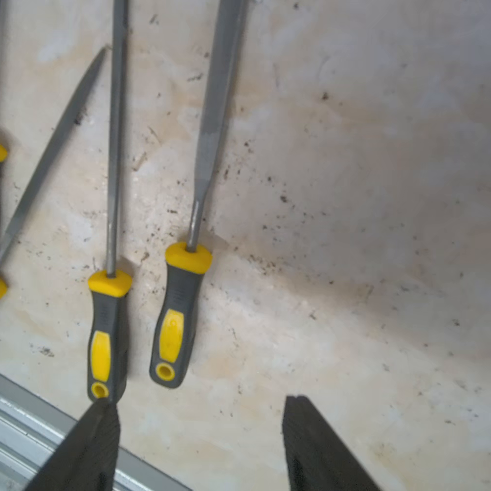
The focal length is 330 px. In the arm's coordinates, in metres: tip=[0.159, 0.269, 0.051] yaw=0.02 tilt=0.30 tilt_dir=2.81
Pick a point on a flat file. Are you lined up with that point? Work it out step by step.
Flat file: pixel (207, 148)
Going straight down, the gripper lands at: (234, 309)
Error right in the picture ~ -0.011 m
Error up in the picture ~ 0.059 m
Picture right, in the arm's axes = (cos(yaw), sin(yaw)) = (cos(0.02), sin(0.02)) = (1.000, 0.020)
Picture up, in the arm's axes = (-sin(yaw), cos(yaw)) = (-0.020, 1.000)
Move = error right * picture right + error up * picture up = -0.011 * (1.000, 0.020) + 0.059 * (-0.020, 1.000) = (-0.012, 0.059) m
New position = tip + move = (0.159, 0.269) + (-0.012, 0.059) = (0.147, 0.328) m
Distance to move = sqrt((-0.012)**2 + 0.059**2) = 0.060 m
Lined up (within 0.02 m)? 0.060 >= 0.02, so no
